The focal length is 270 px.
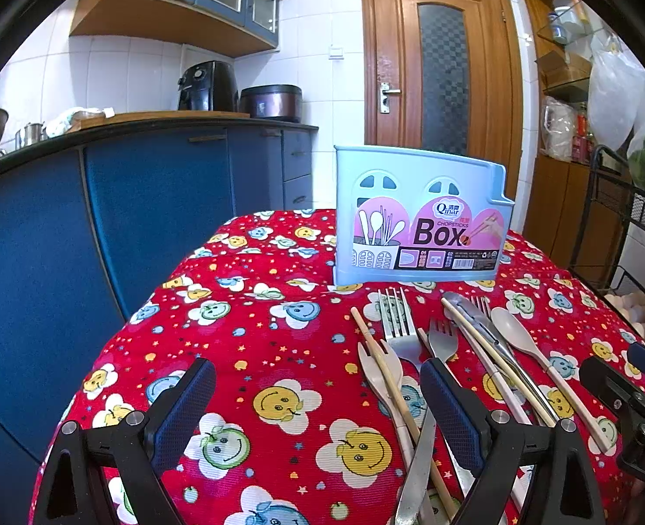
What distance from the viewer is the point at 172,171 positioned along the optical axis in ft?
1.752

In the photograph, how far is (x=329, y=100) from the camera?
1.283 m

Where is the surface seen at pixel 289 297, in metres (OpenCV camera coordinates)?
(-0.031, 0.033, 0.254)

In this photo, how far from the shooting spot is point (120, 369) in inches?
5.86

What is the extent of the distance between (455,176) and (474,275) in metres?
0.111

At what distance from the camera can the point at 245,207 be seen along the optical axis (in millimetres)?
882

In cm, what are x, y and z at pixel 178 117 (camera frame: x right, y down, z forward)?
(-32.1, -33.5, 48.4)

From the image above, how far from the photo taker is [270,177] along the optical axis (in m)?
1.017

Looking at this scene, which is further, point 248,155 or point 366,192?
point 248,155

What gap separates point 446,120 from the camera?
1.161 m

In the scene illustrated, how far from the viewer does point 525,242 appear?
0.391 m

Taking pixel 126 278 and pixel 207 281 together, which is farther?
pixel 126 278

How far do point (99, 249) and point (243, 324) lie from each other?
0.419m

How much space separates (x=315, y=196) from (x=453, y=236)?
1364mm

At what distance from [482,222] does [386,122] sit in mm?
1253

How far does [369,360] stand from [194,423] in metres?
0.120

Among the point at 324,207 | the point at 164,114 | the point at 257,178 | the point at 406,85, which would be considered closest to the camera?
the point at 164,114

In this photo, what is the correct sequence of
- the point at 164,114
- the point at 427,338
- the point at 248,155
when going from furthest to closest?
the point at 248,155
the point at 164,114
the point at 427,338

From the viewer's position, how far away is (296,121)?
3.946 ft

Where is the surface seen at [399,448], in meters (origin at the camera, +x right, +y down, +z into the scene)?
(0.041, 0.096, 0.112)

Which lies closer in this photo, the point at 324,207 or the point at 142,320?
the point at 142,320

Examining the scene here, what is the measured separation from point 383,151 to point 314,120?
1344 mm

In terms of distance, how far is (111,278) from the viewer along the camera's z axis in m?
0.415
